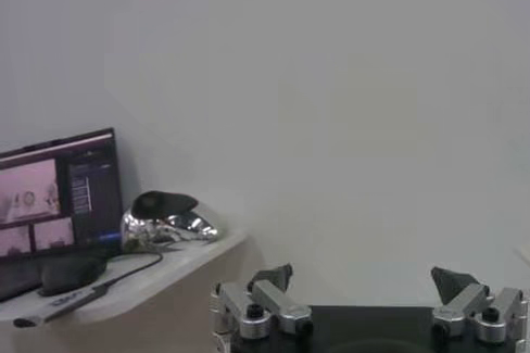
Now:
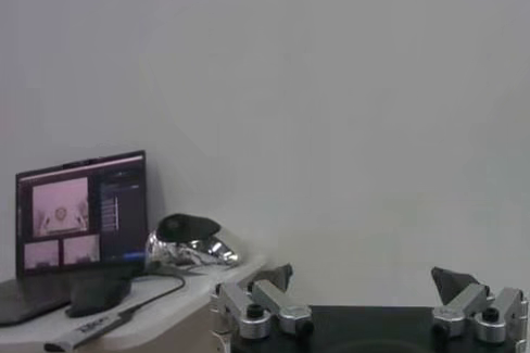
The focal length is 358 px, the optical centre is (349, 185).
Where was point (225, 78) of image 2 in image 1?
[194, 49]
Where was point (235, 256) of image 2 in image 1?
[214, 231]
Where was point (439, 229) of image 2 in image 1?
[418, 194]
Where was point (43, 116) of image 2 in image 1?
[0, 97]
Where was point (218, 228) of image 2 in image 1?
[196, 203]
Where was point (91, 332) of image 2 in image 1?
[64, 306]
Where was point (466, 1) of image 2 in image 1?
out of view
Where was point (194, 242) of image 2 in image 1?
[172, 218]
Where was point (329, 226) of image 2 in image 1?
[308, 196]
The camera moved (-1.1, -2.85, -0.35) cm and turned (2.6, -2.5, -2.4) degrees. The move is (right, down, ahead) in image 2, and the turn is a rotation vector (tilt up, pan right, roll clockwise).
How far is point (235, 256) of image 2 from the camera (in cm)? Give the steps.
Match in image 1: (214, 231)
Lens distortion: small
With the camera's turn undone = (214, 231) rotated by (-2.6, 2.5, 2.4) degrees = (229, 241)
Shift in y = 241 - 256 = -15 px
Pixels from centre = 241 - 185 = 56 px
Depth = (focal length * move down - pixels from centre * move ahead) / shift = (358 * (-2.85) - 56 * (-0.35)) / (-15) = (-1020.3 - (-19.6)) / (-15) = -1000.7 / (-15) = 66.7 cm
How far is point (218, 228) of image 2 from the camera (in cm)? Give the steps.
Match in image 1: (196, 203)
Lens distortion: small
With the camera's turn undone = (196, 203) rotated by (-2.6, 2.5, 2.4) degrees = (213, 213)
Shift in y = 213 - 228 = -15 px
Pixels from centre = 213 - 185 = 28 px
Depth = (focal length * move down - pixels from centre * move ahead) / shift = (358 * (-2.85) - 28 * (-0.35)) / (-15) = (-1020.3 - (-9.8)) / (-15) = -1010.5 / (-15) = 67.4 cm
